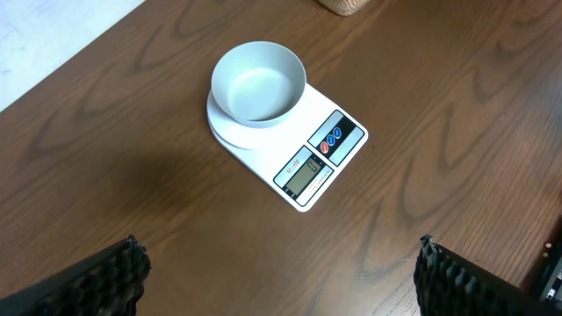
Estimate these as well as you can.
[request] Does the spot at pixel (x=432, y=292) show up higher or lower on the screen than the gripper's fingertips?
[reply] Lower.
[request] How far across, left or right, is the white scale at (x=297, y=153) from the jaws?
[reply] Right 0.019 metres.
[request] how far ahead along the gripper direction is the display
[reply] 0.271 metres.
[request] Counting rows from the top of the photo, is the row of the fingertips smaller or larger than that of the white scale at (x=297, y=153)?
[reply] Larger.
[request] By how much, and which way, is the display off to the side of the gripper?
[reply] Right 0.036 metres.
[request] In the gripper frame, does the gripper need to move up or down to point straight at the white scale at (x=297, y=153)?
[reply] Down.
